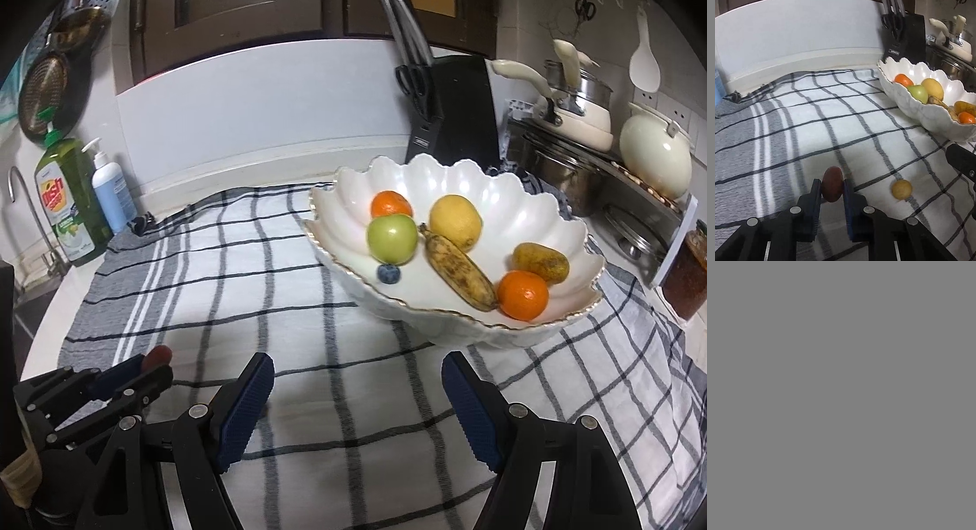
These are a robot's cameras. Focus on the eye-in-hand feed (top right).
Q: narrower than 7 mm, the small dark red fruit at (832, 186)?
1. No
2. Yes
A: 1
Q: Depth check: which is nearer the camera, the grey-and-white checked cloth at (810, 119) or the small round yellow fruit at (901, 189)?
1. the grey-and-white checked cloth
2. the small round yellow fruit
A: 2
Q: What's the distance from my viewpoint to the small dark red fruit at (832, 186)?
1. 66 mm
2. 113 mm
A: 2
